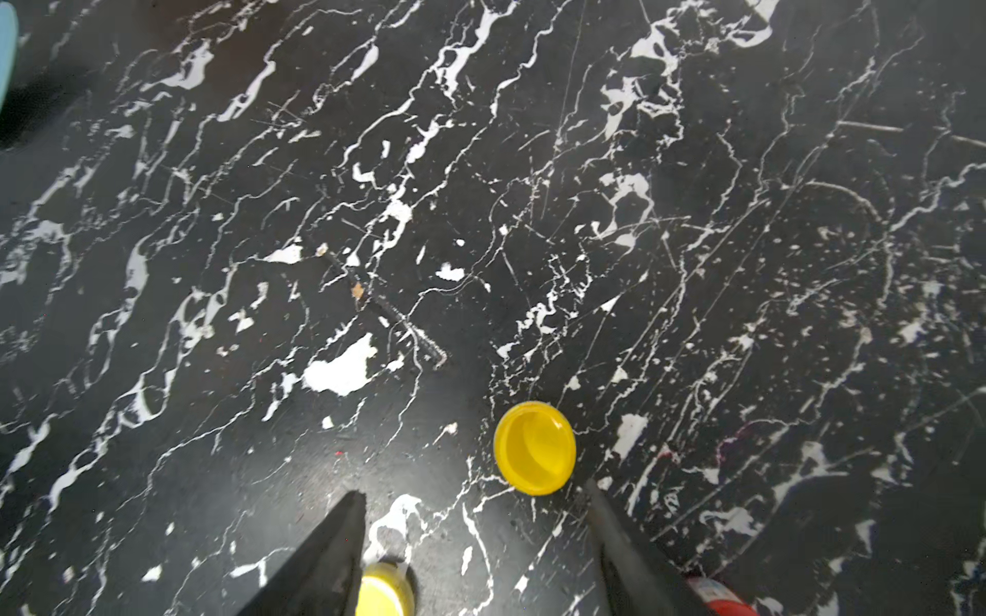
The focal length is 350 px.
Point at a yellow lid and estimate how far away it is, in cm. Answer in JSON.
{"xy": [535, 447], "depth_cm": 13.1}
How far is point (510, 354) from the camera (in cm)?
17.0
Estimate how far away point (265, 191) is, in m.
0.209
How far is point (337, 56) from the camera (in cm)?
22.1
